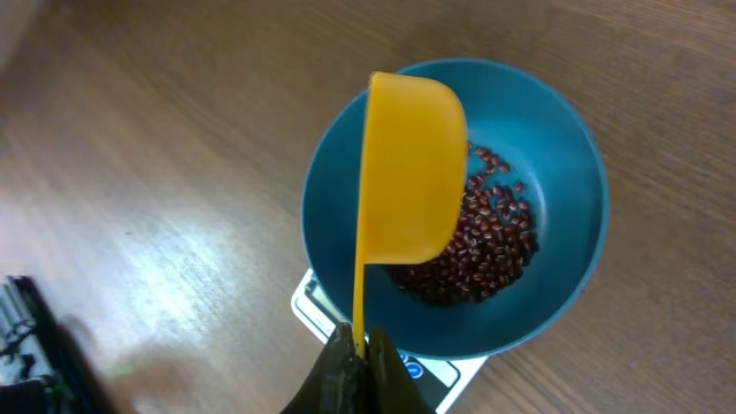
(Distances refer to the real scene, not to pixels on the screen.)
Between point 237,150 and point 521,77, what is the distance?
1.010 feet

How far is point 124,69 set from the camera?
523mm

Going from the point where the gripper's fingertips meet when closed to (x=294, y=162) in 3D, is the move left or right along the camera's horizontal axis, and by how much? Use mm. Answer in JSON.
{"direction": "left", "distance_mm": 70}

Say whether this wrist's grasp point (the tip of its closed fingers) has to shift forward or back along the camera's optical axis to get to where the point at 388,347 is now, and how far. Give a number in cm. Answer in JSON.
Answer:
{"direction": "back", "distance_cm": 1.7}

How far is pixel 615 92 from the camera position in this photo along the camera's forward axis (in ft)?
0.900

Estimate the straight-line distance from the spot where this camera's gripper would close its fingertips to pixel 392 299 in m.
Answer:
0.158

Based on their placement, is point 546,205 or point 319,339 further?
point 319,339

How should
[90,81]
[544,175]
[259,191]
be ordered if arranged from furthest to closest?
[90,81] → [259,191] → [544,175]

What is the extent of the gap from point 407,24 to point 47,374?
552mm

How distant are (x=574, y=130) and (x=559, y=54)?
14.4 cm

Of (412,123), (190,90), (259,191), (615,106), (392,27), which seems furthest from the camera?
(190,90)

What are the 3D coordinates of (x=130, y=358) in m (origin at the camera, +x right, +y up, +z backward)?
(-0.266, -0.172, -0.420)

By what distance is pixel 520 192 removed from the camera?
0.249 metres

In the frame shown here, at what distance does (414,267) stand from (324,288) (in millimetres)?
70

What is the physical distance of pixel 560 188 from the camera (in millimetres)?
219

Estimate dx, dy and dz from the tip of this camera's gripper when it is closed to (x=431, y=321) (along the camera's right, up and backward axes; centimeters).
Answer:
(4.3, -3.8, -14.2)

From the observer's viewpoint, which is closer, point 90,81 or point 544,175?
point 544,175

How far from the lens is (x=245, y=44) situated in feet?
1.428

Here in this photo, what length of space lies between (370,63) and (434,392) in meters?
0.292

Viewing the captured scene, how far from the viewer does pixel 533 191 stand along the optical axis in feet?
0.804

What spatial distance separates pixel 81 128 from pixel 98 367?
33.6 centimetres

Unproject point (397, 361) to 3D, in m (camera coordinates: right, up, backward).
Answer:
(0.006, -0.030, -0.072)

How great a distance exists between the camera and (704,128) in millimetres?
250

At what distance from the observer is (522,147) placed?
244 millimetres

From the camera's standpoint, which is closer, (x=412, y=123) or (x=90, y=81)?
(x=412, y=123)

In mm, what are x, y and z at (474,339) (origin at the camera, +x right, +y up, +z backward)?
(60, -74, -205)

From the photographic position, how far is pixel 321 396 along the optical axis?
2.35 inches
